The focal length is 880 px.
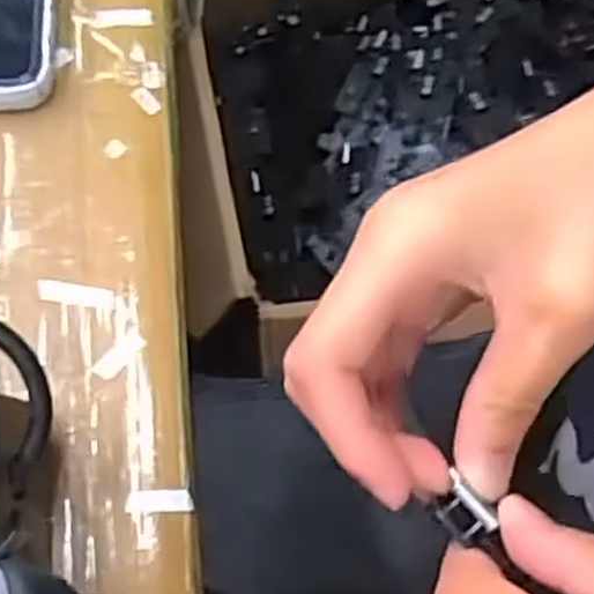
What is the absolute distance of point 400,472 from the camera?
8.52 inches

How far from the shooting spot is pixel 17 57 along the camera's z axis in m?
0.285

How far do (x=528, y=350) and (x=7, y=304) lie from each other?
149mm

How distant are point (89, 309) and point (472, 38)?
73.2cm

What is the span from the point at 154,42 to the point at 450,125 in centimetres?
52.9

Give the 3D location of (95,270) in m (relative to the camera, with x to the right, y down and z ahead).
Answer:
(-0.062, -0.008, 0.268)

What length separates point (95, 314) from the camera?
0.859ft

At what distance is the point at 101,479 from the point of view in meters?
0.243

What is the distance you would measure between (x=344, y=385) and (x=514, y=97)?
0.684m

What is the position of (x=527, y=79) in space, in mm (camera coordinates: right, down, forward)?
(203, -191, 861)

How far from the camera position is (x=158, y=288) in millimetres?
269

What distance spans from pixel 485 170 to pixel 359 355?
0.052m

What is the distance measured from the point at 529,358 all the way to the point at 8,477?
0.131m

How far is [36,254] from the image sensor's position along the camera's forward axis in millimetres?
268

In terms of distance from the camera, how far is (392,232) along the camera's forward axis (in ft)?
0.690

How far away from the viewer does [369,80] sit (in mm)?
861

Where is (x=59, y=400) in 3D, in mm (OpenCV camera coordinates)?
(-70, 30, 250)

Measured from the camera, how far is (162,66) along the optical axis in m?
0.304
